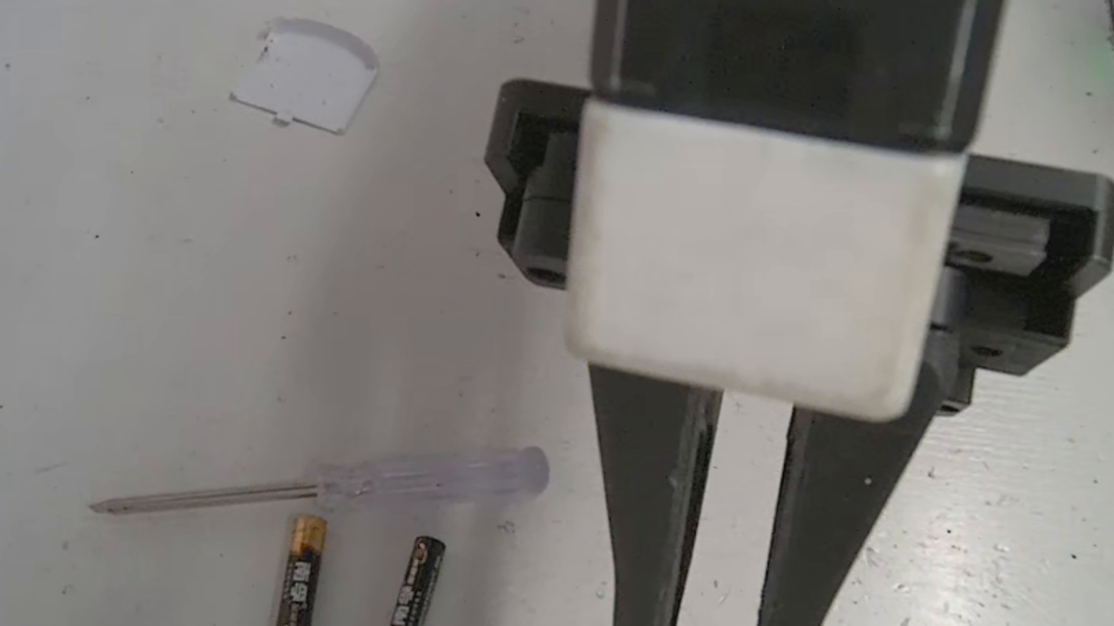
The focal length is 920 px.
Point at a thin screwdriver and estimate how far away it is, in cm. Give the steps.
Location: (495, 473)
Opposite edges: (91, 505), (547, 471)
Size in pixels = sqrt((547 - 91)^2 + (505 - 471)^2) = 457 px
Physical size ≈ 15.0 cm
Distance = focal length * physical size / size in pixels = 920 * 15.0 / 457 = 30.2 cm
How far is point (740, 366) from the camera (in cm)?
8.0
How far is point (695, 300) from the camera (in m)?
0.08
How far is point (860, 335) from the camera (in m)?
0.08
